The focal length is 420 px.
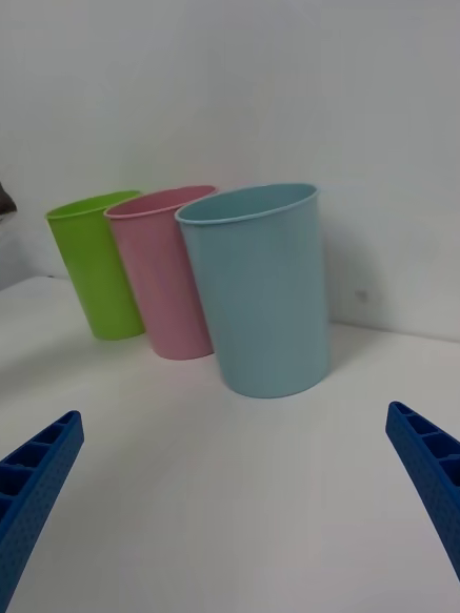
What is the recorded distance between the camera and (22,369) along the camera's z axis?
687 millimetres

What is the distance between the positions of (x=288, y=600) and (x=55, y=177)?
88.4cm

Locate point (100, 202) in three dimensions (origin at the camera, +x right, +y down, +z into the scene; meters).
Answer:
(-0.237, -0.192, 0.757)

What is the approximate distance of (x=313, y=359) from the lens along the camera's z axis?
0.489 metres

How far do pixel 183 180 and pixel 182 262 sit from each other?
7.93 inches

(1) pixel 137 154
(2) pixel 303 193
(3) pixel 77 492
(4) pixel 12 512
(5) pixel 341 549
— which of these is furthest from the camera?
(1) pixel 137 154

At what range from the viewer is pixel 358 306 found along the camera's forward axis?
0.595 metres

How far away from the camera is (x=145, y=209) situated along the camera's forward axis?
63.9 cm

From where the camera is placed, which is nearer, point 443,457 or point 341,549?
point 443,457

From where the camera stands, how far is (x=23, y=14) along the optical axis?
719 millimetres

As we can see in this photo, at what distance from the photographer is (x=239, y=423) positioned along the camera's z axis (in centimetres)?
46.8

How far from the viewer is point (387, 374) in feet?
1.618

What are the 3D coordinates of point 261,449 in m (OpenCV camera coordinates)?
(0.032, 0.147, 0.426)

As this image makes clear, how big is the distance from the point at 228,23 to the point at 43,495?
1.883 ft

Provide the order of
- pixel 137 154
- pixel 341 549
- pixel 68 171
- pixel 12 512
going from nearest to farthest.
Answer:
pixel 12 512, pixel 341 549, pixel 137 154, pixel 68 171

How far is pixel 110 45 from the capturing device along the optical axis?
2.085ft

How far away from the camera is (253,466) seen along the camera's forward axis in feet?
1.338

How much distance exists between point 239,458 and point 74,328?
49.8cm

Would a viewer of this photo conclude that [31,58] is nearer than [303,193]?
No

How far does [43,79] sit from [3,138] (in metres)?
0.251

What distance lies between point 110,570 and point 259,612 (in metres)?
0.130

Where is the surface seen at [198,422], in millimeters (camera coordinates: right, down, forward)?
(-37, 134, 483)

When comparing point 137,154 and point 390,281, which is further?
point 137,154
